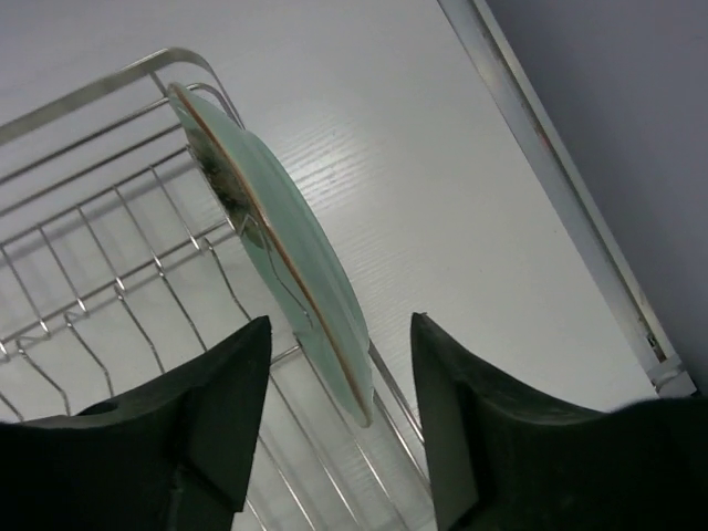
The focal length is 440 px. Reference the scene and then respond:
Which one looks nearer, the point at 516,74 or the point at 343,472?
the point at 343,472

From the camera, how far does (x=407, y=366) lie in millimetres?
350

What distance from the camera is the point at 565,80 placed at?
370 mm

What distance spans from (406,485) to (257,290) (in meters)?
0.194

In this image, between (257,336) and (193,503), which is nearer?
(193,503)

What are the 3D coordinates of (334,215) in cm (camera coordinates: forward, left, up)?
(35.3, 1.7, 4.3)

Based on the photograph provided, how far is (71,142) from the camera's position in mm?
335

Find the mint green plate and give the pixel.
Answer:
(293, 277)

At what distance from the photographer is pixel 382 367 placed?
1.141 feet

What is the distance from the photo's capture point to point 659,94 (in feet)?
0.993

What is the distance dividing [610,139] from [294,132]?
0.260 meters

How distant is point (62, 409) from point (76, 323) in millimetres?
64

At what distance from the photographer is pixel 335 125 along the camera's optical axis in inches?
14.07

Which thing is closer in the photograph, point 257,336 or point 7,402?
point 257,336

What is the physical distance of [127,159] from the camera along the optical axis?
0.339m

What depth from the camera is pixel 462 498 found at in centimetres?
6.5

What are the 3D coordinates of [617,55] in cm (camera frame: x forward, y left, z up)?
(31.7, -19.2, 15.6)

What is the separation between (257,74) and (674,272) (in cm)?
38.3
